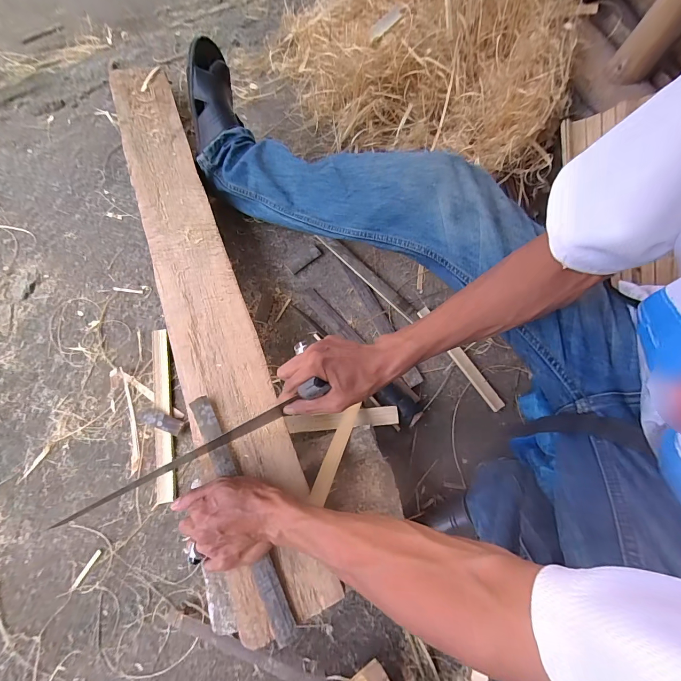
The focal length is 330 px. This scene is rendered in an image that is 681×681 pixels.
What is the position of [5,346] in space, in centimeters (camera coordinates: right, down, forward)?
(-62.5, 1.1, 59.9)

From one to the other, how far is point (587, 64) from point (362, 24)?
44.9 cm

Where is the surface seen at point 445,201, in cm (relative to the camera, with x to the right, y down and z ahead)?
(14.7, -19.7, 46.4)

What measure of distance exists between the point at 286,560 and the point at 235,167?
2.139ft

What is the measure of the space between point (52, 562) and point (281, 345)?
1.627ft

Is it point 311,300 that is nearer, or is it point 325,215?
point 325,215

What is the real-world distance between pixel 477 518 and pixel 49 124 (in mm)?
1170

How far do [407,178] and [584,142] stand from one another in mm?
361

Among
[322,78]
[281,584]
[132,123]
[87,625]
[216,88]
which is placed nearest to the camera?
[281,584]

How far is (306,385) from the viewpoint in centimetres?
36.3

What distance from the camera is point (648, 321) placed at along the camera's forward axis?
0.285 m

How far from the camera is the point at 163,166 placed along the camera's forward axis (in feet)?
2.017

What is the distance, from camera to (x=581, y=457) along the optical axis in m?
0.354

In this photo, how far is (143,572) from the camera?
0.516 meters

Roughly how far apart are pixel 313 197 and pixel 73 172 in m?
0.572

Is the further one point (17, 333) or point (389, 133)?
point (389, 133)

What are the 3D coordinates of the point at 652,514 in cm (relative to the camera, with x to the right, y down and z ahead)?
(25.7, 14.3, 28.2)

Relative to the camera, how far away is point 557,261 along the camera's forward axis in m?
0.332

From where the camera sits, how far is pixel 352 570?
0.952 ft

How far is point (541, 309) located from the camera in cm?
35.1

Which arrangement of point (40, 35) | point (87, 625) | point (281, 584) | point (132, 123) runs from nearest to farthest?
point (281, 584)
point (87, 625)
point (132, 123)
point (40, 35)

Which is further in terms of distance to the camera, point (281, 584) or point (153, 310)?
point (153, 310)

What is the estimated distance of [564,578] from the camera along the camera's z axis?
194 mm
